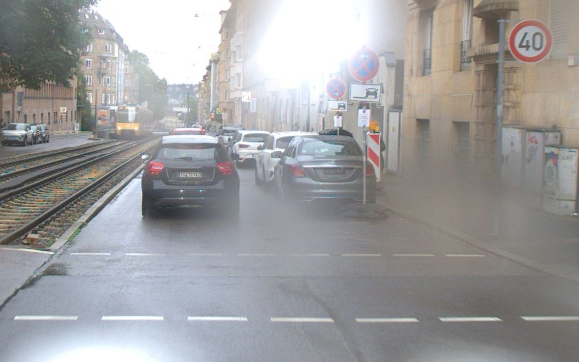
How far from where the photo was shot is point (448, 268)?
10.1 meters

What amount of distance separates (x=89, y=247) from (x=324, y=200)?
6.02m

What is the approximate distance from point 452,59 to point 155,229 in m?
10.7

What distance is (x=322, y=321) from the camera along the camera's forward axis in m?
7.17

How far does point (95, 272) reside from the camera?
9.27m

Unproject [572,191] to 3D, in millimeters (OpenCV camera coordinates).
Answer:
(4672, 159, 14854)

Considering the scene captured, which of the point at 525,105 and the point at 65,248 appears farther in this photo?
the point at 525,105

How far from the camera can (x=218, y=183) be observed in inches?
582

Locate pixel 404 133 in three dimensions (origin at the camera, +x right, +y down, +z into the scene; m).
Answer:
(3.44, -1.38, 26.56)

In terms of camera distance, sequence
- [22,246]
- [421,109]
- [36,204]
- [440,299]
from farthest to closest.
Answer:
1. [421,109]
2. [36,204]
3. [22,246]
4. [440,299]

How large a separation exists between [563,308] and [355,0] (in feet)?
83.6

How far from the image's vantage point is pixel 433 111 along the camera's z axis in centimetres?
2371

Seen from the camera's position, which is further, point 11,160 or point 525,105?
point 11,160

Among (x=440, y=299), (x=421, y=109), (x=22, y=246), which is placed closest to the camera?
(x=440, y=299)

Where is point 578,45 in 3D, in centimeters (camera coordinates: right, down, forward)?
(488, -219, 1504)

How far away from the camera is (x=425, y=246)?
39.0 feet

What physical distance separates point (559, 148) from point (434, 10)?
10385 millimetres

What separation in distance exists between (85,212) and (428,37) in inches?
496

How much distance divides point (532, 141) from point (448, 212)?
1.96 m

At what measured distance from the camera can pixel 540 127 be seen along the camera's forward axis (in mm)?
16540

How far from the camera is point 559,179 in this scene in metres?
14.9

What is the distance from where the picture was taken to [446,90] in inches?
884
